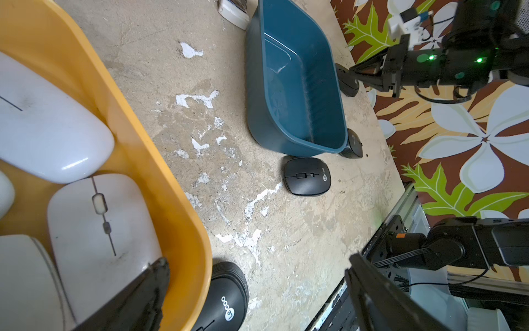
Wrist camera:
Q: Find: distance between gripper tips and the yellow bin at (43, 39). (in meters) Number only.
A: 0.219
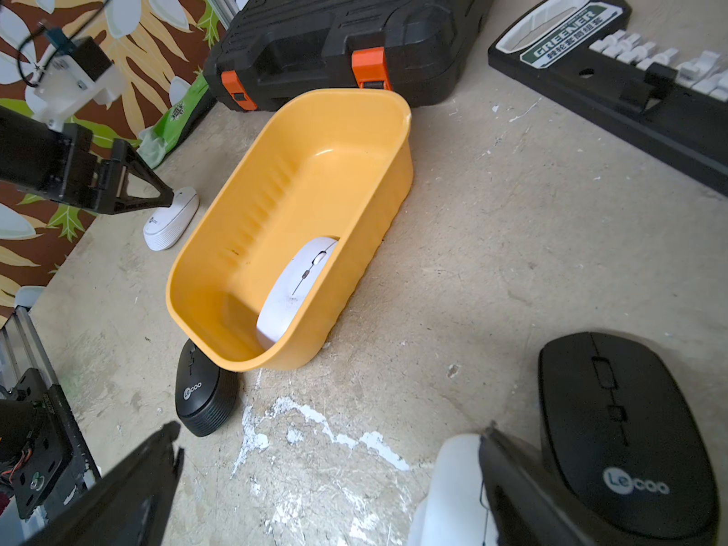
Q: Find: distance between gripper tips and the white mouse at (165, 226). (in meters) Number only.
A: 0.396
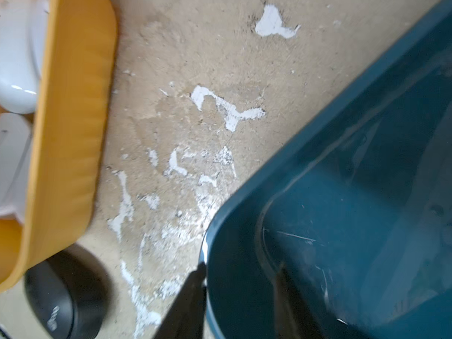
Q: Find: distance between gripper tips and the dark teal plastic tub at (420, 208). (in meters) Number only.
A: 0.127
